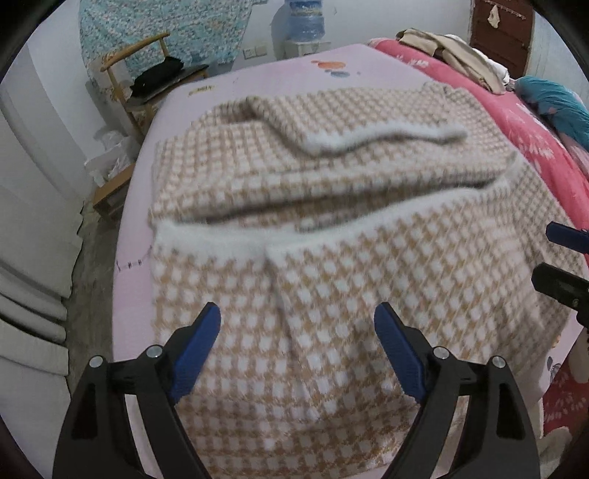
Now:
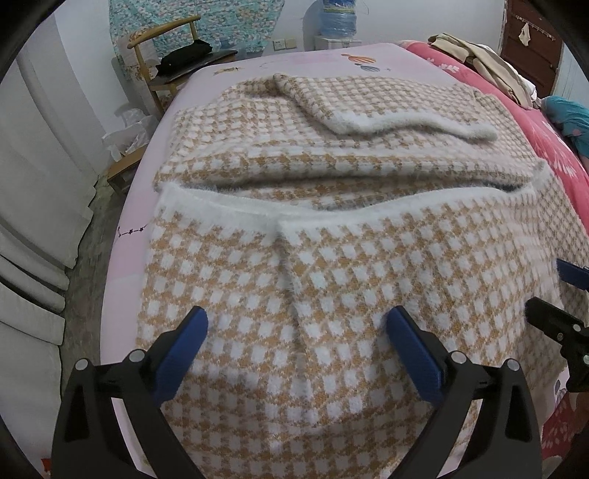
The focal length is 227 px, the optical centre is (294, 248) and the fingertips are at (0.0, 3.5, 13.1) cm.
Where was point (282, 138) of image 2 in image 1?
[261, 165]
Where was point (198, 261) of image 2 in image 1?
[199, 290]
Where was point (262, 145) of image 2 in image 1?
[243, 176]
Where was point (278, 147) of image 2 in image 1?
[257, 177]
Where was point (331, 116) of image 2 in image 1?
[304, 138]
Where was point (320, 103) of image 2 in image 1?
[293, 125]
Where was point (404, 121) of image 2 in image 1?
[373, 135]
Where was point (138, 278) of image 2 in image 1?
[147, 310]
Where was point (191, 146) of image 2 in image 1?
[177, 181]
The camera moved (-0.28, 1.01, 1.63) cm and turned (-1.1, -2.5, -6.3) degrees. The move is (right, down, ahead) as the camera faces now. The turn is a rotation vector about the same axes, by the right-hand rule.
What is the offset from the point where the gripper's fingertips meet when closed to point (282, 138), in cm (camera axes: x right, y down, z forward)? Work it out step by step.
In image 1: (261, 165)
Lens distortion: too large to triangulate
Depth: about 15.2 cm
Right of the camera: about -0.8 cm
Down from the camera: about -8.0 cm
Offset = (right, down, depth) - fingertips = (-0.8, -8.0, 15.2) - (0.0, 3.5, 13.1) = (-0.8, -11.5, 2.1) cm
Is that point where the fingertips would close? no
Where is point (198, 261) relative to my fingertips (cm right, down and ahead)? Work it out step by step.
In image 1: (199, 290)
Lens distortion: too large to triangulate
Depth: about 11.9 cm
Right of the camera: about -5.4 cm
Down from the camera: about 0.7 cm
Offset = (right, down, depth) - fingertips = (-5.4, 0.7, 11.9) - (0.0, 3.5, 13.1) = (-5.4, -2.8, -1.2) cm
Is that point where the fingertips would close? no
